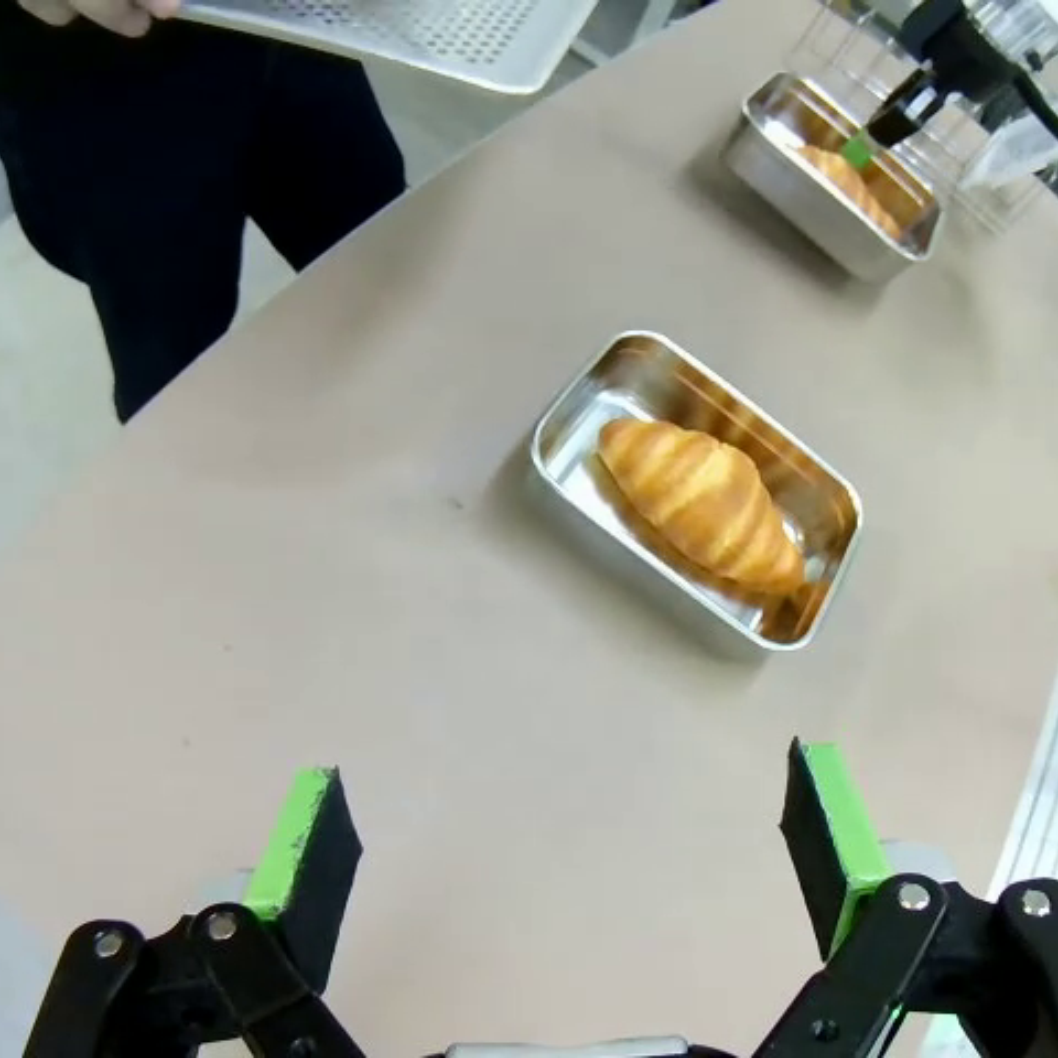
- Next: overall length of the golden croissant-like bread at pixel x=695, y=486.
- 14.1 cm.
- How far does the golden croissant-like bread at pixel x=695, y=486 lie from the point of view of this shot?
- 43.8 cm.
